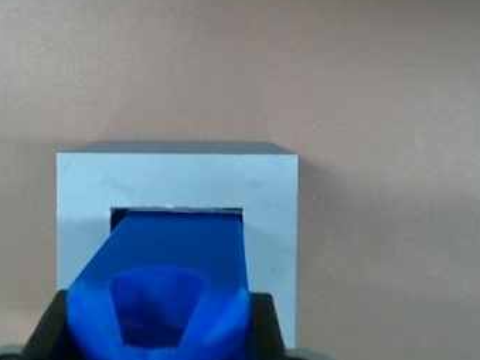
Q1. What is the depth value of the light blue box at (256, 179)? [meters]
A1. 0.205 metres.

